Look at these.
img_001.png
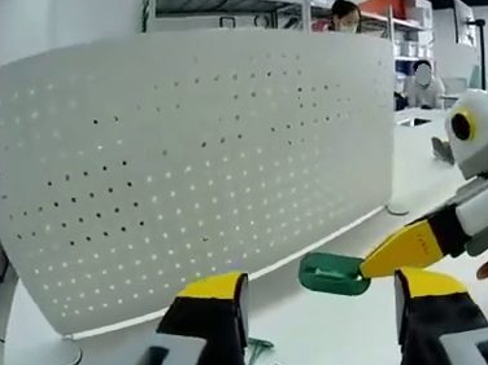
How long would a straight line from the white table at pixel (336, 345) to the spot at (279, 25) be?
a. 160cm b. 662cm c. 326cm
c
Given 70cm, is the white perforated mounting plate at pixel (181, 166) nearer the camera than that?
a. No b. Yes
b
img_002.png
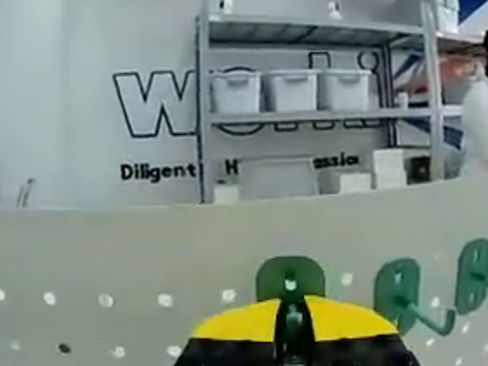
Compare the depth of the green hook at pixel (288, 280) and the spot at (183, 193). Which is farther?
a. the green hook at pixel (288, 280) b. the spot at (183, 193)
b
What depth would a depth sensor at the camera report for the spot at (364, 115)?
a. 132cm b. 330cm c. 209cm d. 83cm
c
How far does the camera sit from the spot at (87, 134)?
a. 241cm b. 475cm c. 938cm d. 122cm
a
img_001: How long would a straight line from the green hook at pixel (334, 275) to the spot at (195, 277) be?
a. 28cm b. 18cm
a
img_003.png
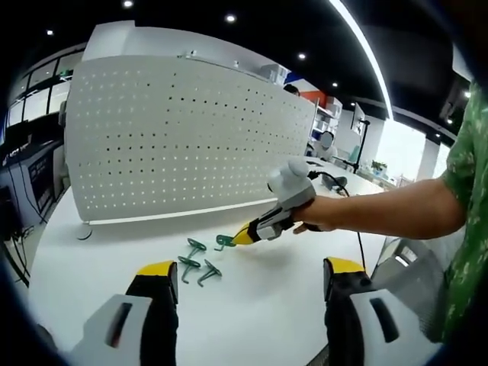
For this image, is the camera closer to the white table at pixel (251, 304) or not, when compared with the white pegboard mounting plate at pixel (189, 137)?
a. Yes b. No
a
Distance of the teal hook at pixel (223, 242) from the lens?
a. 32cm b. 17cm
a
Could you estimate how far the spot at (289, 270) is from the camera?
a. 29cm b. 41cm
a
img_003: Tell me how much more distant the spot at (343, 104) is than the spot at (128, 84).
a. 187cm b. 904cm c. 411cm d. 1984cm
c
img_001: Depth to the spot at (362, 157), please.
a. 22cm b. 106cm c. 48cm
c
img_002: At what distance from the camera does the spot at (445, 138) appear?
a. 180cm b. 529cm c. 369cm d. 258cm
d
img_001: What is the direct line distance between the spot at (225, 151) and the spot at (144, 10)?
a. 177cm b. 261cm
b
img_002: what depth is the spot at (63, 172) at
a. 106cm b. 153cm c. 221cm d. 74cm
c
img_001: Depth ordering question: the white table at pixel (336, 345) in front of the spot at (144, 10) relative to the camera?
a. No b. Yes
b
